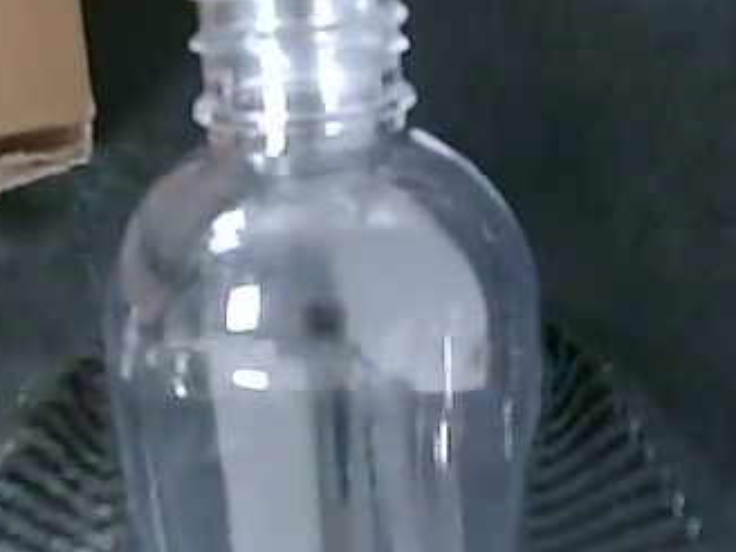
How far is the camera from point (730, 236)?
133 millimetres

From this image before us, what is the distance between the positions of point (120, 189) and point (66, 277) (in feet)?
0.048

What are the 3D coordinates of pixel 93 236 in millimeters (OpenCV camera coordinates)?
(-38, -5, 141)

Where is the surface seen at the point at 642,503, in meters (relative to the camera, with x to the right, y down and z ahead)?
(0.026, 0.021, 0.098)

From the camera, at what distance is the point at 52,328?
14.4 centimetres

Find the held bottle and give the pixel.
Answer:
[333,234]

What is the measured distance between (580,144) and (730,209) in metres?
0.022

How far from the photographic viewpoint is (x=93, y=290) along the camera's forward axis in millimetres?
143

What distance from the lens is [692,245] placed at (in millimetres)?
133

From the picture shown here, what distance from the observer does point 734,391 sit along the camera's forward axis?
138 mm

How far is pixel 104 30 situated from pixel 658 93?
7.3 centimetres

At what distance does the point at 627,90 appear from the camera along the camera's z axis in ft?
0.420

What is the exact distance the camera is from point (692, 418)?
14.0 cm

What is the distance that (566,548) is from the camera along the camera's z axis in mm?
97
